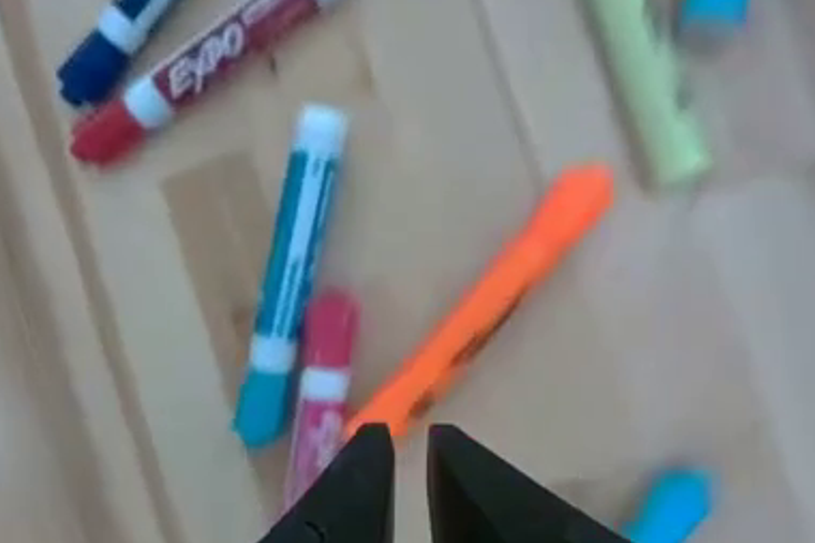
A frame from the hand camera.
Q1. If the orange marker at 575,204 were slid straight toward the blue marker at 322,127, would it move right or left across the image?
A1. Left

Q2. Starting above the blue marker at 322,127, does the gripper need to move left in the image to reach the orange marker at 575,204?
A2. No

